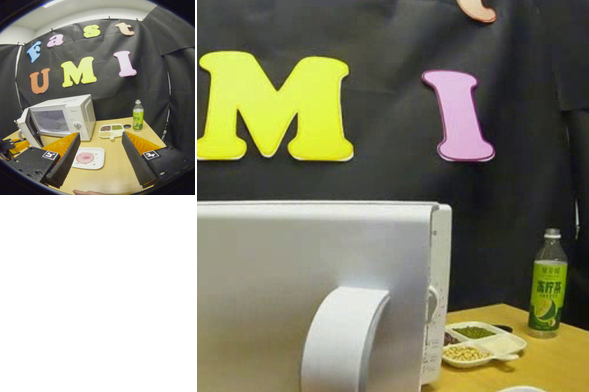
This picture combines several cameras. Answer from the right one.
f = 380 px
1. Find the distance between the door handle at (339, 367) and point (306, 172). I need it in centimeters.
68.1
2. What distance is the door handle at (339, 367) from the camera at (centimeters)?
9.9
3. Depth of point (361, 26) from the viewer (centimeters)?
86.7
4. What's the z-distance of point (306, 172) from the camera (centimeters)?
75.0
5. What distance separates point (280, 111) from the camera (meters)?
0.746
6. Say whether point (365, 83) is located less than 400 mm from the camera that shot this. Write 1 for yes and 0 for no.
0
